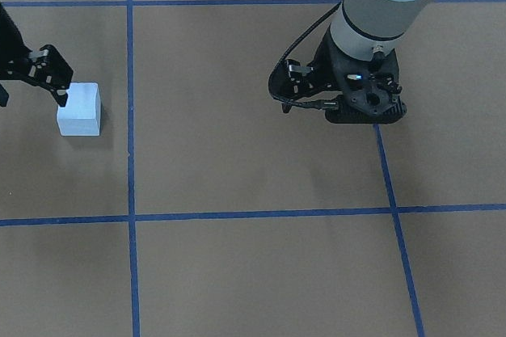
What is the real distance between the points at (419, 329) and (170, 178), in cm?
41.5
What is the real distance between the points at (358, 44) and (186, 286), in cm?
40.8
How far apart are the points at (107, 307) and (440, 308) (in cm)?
47.7
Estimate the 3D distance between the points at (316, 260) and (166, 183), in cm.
25.0
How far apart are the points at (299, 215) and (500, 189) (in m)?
0.331
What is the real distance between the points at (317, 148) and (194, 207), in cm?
22.4
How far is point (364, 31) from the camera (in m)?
0.582
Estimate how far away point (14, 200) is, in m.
0.840
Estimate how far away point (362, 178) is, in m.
0.882
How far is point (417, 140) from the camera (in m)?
0.915
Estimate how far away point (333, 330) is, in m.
0.780
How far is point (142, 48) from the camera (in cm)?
96.1
